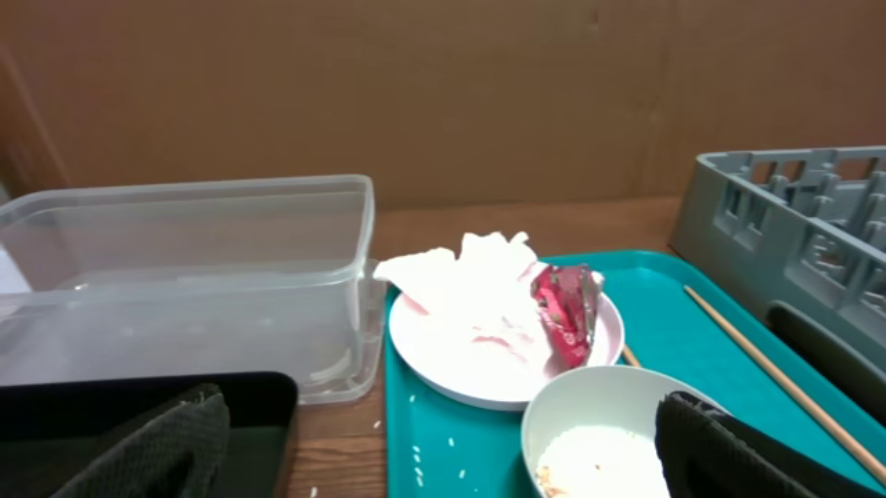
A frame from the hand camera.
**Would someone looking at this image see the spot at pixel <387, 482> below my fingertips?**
Yes.

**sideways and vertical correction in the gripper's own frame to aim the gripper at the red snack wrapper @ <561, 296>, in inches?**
Move 4.0 in right and 5.3 in down.

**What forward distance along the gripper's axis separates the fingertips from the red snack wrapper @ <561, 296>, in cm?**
About 25.9 cm.

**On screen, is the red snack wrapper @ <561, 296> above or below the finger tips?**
In the picture, the red snack wrapper @ <561, 296> is above the finger tips.

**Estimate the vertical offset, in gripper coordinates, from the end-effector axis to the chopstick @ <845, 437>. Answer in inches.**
Shift 6.1 in down.

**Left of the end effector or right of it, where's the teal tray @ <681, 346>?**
It's right for the teal tray @ <681, 346>.

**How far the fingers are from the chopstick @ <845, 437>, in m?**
That's about 0.320 m.

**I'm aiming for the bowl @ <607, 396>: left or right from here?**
I'm going with right.

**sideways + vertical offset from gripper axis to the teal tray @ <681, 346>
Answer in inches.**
Shift 7.6 in right and 6.2 in down.

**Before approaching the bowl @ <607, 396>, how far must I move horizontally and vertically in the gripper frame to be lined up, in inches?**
Move the gripper 4.0 in right and 5.2 in down.

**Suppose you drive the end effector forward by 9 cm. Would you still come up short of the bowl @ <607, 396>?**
Yes

